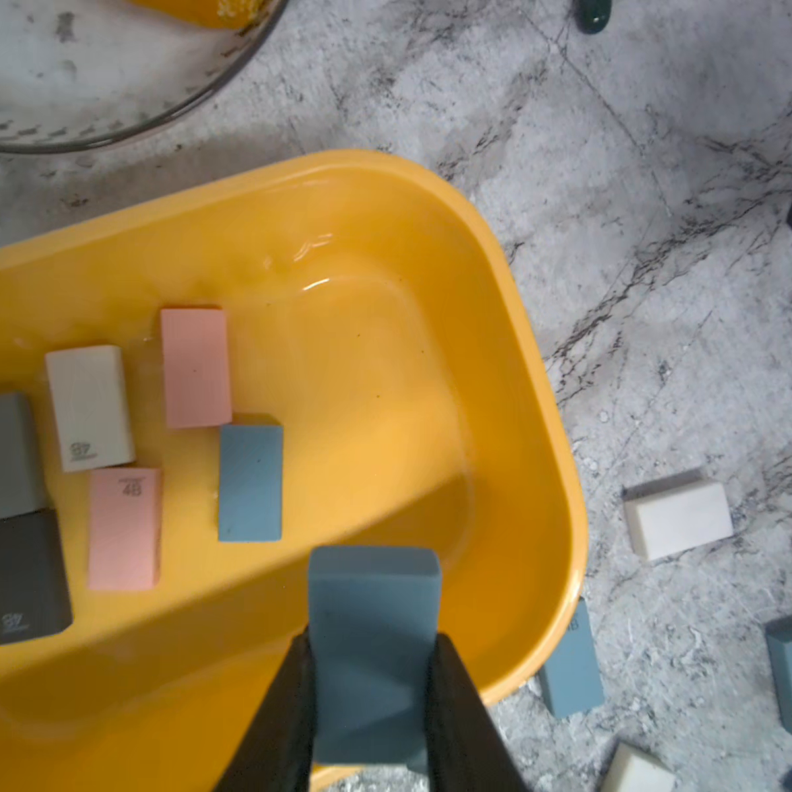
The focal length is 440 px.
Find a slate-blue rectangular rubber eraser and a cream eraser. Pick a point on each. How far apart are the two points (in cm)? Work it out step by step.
Slate-blue rectangular rubber eraser: at (372, 610), depth: about 8.0 cm
Cream eraser: at (90, 407), depth: about 16.8 cm
Difference across the image: about 11.1 cm
Depth difference = 16.8 - 8.0 = 8.8 cm
Straight-line distance = sqrt(difference across the image^2 + depth difference^2) = sqrt(11.1^2 + 8.8^2) = 14.2 cm
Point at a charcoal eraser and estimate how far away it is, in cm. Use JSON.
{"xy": [25, 579], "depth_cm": 16.6}
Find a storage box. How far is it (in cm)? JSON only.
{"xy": [504, 321], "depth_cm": 13.4}
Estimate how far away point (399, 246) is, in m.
0.167
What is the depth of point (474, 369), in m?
0.167
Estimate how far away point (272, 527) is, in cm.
17.4
